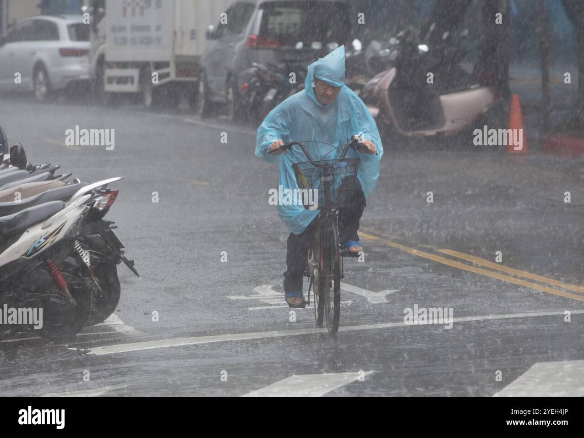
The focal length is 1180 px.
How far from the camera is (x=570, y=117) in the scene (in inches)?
809

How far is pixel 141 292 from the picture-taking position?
9251mm

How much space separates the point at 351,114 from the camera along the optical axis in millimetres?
8070

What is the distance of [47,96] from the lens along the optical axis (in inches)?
1136

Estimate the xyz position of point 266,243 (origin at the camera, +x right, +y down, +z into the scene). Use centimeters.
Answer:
(-25, 24, 1134)

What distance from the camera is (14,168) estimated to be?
8.37 m

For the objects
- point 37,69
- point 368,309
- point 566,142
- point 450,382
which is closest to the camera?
point 450,382

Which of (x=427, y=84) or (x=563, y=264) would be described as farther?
(x=427, y=84)

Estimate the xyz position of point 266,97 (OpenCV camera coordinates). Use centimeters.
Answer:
(-44, -211, 2041)

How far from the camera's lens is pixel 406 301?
8773mm

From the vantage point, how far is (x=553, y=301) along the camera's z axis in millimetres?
8686

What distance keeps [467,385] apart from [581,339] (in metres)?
1.43

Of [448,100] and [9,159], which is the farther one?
[448,100]

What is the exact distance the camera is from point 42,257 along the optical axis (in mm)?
7353

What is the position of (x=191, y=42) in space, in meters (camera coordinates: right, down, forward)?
(-2.31, -4.04, 26.96)

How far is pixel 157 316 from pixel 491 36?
1388 centimetres

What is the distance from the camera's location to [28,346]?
7545 mm

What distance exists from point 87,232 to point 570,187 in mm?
8379

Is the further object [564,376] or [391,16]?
[391,16]

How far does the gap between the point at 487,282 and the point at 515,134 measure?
9386mm

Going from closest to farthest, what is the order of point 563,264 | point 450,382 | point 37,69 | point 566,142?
point 450,382 → point 563,264 → point 566,142 → point 37,69

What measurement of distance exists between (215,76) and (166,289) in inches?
575

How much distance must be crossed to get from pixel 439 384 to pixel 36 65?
78.1ft
